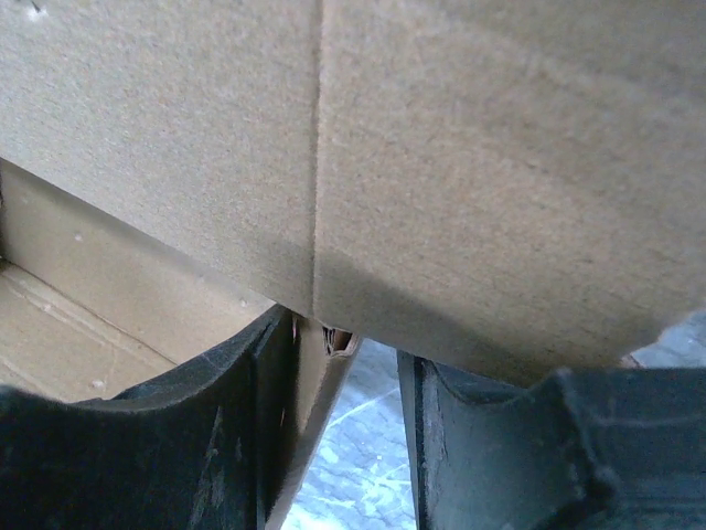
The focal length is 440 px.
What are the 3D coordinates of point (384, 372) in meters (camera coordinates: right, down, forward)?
(0.011, 0.053, 0.209)

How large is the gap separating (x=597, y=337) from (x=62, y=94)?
107 millimetres

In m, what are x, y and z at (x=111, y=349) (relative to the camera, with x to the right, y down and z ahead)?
(-0.114, 0.040, 0.196)

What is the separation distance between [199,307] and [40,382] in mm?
79

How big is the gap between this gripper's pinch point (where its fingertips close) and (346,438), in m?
0.096

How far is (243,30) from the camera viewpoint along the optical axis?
6.0 centimetres

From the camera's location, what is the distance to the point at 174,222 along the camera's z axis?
0.096m

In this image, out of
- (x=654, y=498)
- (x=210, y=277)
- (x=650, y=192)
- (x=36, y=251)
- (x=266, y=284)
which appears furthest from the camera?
(x=36, y=251)

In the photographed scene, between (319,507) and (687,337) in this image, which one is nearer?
(687,337)

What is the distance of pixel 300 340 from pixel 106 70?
81mm

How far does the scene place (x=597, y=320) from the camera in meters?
0.067

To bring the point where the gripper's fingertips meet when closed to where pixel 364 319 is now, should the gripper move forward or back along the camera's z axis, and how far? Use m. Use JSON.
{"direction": "back", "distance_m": 0.057}

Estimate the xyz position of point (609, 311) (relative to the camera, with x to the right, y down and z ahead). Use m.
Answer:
(0.037, 0.008, 0.065)

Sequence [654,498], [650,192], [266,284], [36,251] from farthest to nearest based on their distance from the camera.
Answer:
[36,251] > [266,284] > [650,192] > [654,498]

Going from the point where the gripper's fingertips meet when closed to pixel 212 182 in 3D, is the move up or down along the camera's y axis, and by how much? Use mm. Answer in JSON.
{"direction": "up", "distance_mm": 32}

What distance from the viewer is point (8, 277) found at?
0.206 metres

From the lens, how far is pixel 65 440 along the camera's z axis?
0.121 ft

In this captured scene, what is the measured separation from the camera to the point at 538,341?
7.4 cm

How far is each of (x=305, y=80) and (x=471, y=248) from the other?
0.035 meters

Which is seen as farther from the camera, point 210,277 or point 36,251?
point 36,251

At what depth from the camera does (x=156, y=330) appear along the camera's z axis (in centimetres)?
19.3

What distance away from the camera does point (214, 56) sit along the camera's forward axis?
0.064m

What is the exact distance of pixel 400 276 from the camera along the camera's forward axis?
7.8 cm

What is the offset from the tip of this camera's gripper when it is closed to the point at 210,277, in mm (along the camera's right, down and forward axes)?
(-57, -11, 23)

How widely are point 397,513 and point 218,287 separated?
0.460ft

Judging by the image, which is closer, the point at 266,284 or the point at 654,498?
the point at 654,498

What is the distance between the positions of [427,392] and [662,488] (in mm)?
49
